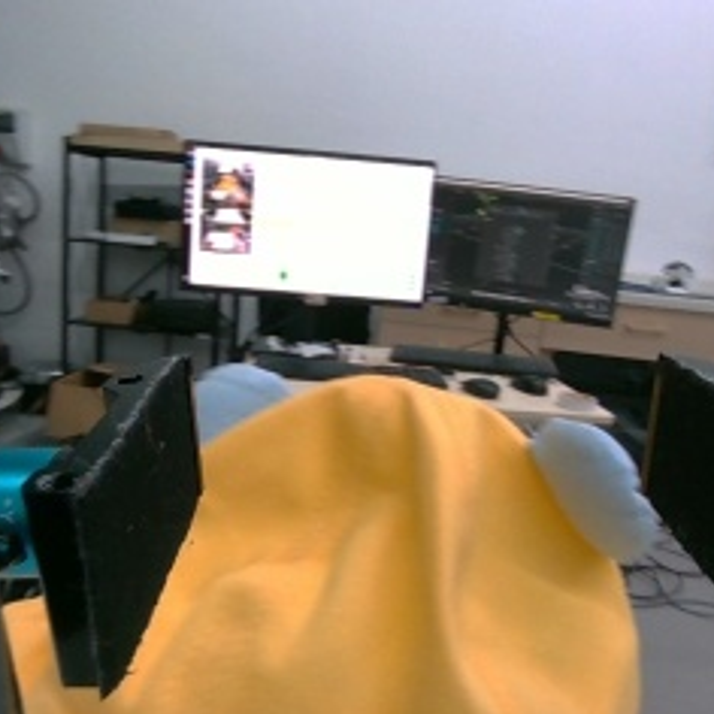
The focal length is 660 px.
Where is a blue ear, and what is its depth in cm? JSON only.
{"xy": [588, 467], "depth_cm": 18.4}
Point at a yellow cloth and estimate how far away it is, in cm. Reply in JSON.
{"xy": [391, 594], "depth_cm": 15.7}
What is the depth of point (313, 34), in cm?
281.4
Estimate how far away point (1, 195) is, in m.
2.914
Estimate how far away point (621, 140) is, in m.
2.747
